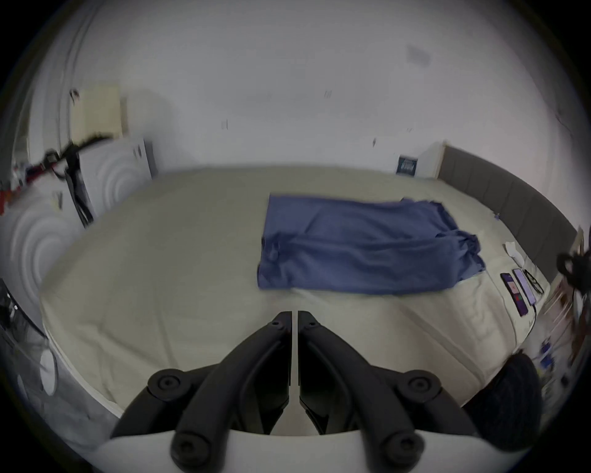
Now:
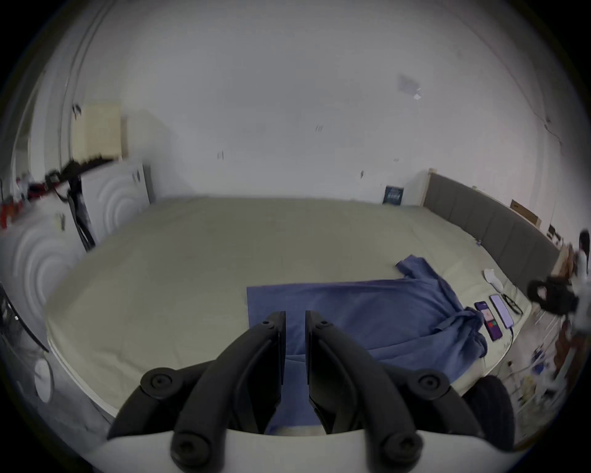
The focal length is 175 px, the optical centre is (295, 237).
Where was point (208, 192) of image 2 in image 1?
[212, 163]
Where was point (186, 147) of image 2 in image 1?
[189, 119]
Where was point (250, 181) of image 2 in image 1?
[257, 149]
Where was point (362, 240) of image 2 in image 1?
[381, 200]
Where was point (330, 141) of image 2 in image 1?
[340, 107]
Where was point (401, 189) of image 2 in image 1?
[414, 160]
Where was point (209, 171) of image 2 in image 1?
[213, 141]
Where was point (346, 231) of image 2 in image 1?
[363, 192]
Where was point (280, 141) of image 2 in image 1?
[288, 107]
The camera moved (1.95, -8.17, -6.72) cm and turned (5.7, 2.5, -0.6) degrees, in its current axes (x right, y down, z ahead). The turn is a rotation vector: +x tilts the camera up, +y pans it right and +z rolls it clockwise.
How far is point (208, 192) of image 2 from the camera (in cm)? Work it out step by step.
In image 1: (212, 163)
Lens distortion: too large to triangulate
Depth ~ 112.9 cm
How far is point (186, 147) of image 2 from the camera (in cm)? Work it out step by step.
In image 1: (189, 119)
Lens distortion: too large to triangulate
Depth ~ 95.7 cm
